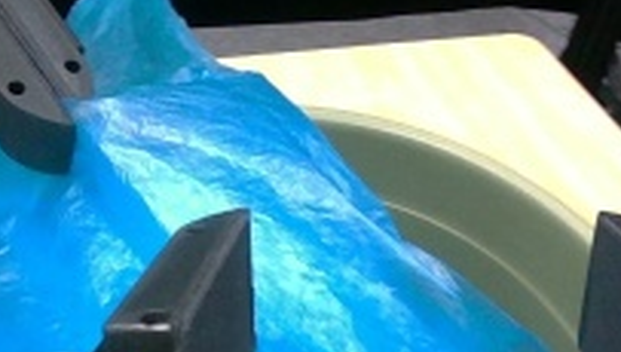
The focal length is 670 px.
Q: Is it the bin near (503, 246) or the spot at (466, 41) that's closer to the camera?
A: The bin near (503, 246).
Q: Which is more close to camera, the spot at (38, 62) or the spot at (157, 335)?
A: The spot at (157, 335).
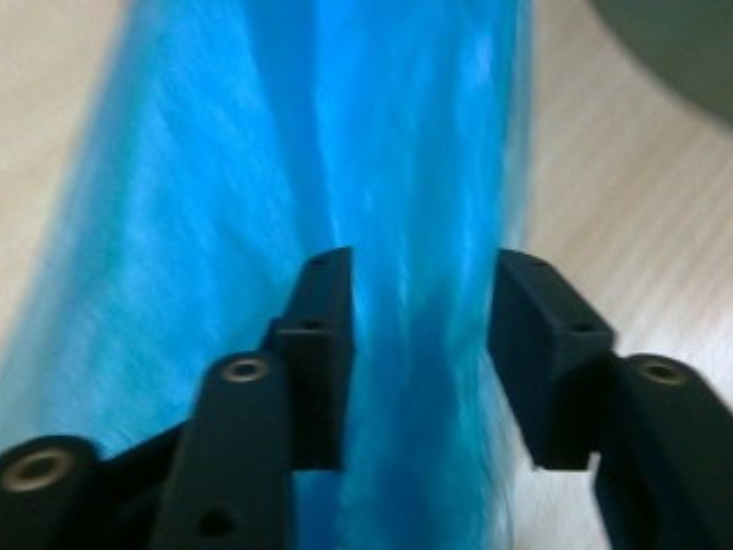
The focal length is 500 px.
Q: Is it the spot at (461, 280) or the spot at (90, 184) that's closer to the camera?
A: The spot at (461, 280).
Q: Which is more close to camera, the spot at (450, 255) or the spot at (594, 120)?
A: The spot at (450, 255).
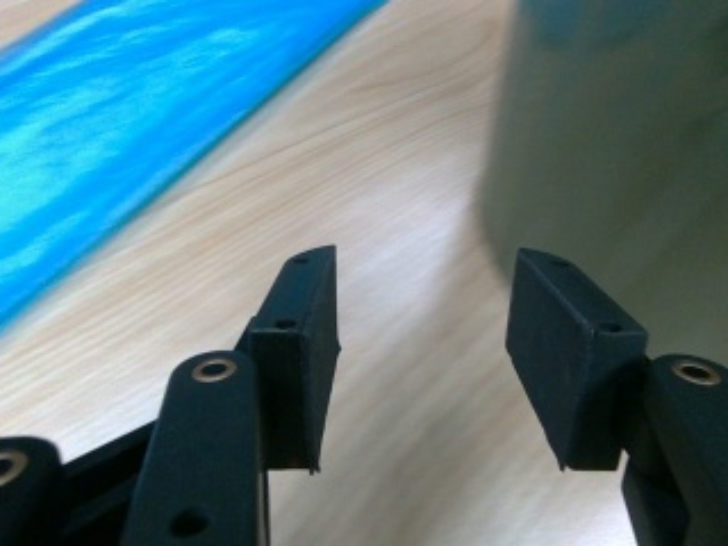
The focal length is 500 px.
Q: Is it the spot at (412, 199) or the spot at (337, 374) that's closer to the camera?
A: The spot at (337, 374).
Q: Which is more close to camera, the spot at (335, 494) or the spot at (228, 55)?
A: The spot at (335, 494).
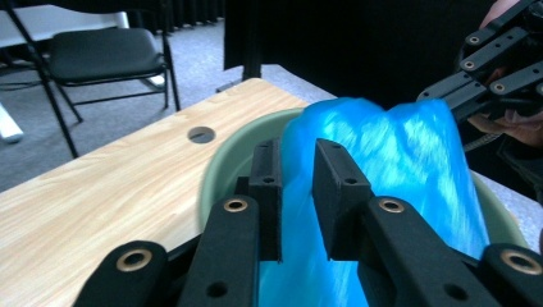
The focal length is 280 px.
Q: Is it the spot at (413, 111) or the spot at (17, 183) that's closer to the camera?
A: The spot at (413, 111).
Q: Which is more close to camera, the spot at (507, 248) or the spot at (425, 17)?
A: The spot at (507, 248).
